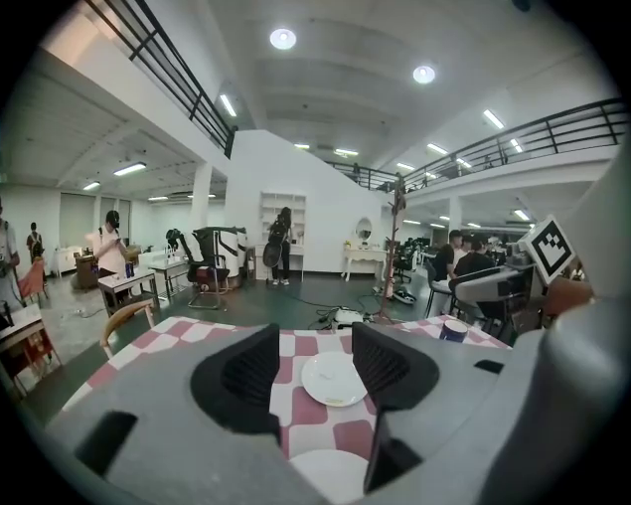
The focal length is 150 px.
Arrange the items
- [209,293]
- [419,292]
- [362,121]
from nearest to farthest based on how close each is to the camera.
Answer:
[209,293] < [419,292] < [362,121]

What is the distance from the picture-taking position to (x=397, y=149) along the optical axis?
5478mm

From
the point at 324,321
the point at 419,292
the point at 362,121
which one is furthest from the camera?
the point at 362,121

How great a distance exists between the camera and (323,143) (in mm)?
6562

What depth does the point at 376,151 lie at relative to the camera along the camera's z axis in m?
6.299

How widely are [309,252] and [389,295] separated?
2263mm

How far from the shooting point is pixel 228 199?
125.96 inches

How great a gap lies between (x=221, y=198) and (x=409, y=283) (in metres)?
6.578

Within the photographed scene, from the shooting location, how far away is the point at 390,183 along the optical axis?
5.388 metres

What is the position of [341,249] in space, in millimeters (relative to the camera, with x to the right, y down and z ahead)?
(649, -87, 3741)

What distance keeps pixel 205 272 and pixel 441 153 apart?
9219 millimetres

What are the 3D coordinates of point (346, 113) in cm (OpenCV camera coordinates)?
(115.2, -515.9, 434.0)

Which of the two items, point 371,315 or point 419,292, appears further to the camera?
point 419,292

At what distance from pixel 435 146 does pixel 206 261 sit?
29.099ft

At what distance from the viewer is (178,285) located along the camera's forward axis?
2.207 metres

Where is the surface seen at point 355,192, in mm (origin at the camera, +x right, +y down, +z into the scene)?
(1018, -1542, 3630)

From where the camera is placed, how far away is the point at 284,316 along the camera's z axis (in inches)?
70.65

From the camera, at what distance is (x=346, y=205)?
11.868 feet

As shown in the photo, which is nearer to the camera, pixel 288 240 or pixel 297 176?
pixel 288 240

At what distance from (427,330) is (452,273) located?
181.6 centimetres

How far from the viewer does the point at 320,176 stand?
342.1 cm

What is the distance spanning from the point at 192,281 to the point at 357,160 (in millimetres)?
8494

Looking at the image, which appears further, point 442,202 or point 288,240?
point 442,202
